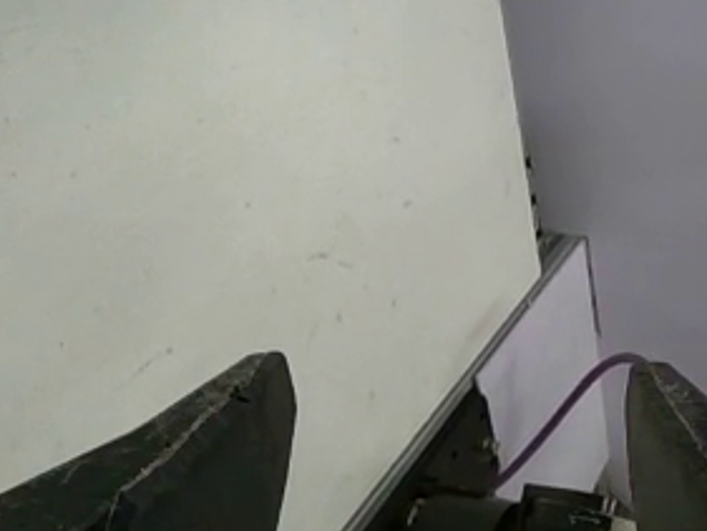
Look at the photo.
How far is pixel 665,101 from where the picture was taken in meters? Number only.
0.658
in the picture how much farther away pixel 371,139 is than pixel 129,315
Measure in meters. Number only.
0.126
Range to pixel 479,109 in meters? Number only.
0.610
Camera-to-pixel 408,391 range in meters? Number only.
0.567
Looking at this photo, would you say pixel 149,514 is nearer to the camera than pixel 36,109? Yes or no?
Yes.
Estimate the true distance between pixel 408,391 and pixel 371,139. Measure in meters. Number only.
0.148
